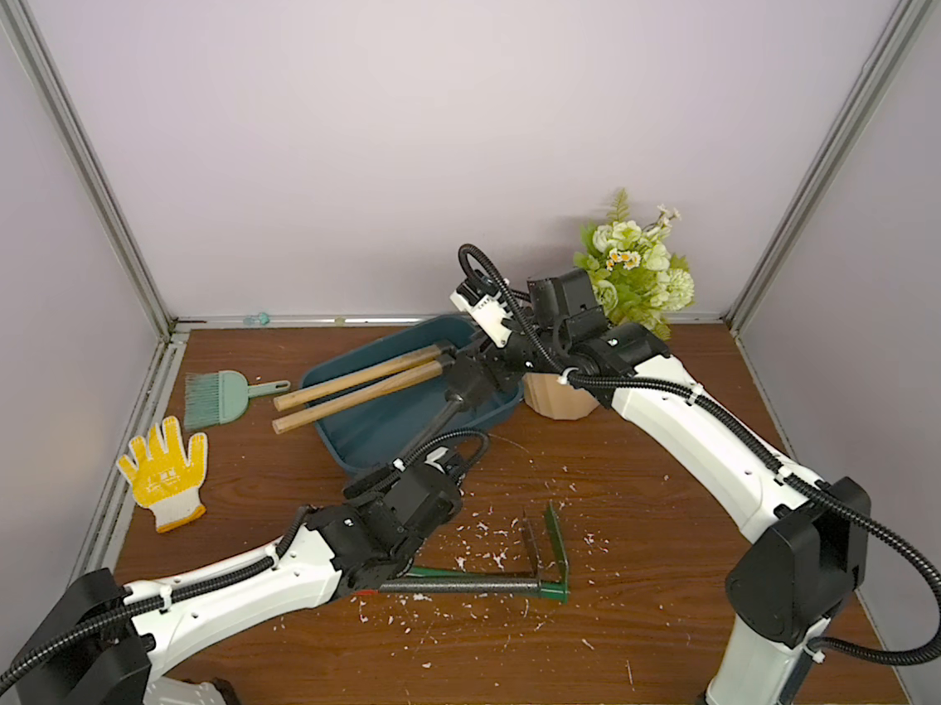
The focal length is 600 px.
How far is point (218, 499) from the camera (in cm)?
98.4
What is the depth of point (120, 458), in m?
1.082
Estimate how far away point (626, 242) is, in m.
0.883
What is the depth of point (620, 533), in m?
0.938
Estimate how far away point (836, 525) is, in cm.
49.8
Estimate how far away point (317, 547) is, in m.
0.561
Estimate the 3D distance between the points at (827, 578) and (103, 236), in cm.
113.7
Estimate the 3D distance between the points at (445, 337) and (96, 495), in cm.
68.1
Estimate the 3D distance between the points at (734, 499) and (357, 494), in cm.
41.0
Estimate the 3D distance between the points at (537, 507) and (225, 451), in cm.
53.9
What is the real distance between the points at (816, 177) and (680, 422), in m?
0.710
